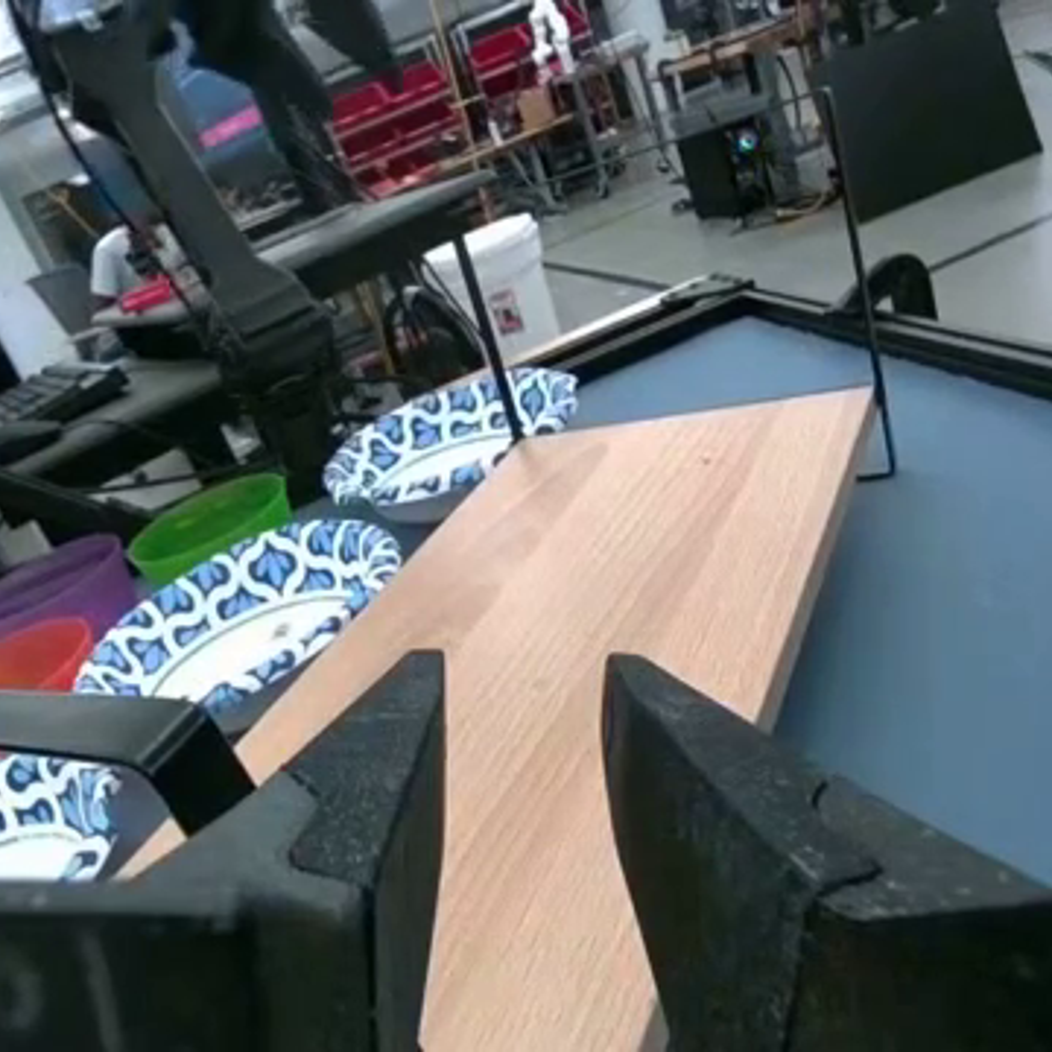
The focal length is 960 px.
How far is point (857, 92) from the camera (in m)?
5.077
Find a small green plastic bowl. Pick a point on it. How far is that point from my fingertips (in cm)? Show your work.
Where the fingertips would meet: pixel (528, 702), depth ≈ 10.9 cm
Small green plastic bowl: pixel (241, 509), depth ≈ 71.7 cm
Ahead = object depth - fingertip depth = 71.7 - 10.9 = 60.8 cm
Right of the fingertips ≈ -15.7 cm
Down from the fingertips ≈ -4.1 cm
Straight-line distance = sqrt(ahead^2 + right^2 + down^2) = sqrt(60.8^2 + (-15.7)^2 + (-4.1)^2) = 62.9 cm
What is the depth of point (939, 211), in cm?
483.8
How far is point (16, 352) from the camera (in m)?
2.006
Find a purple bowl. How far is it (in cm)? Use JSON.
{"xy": [71, 582], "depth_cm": 71.3}
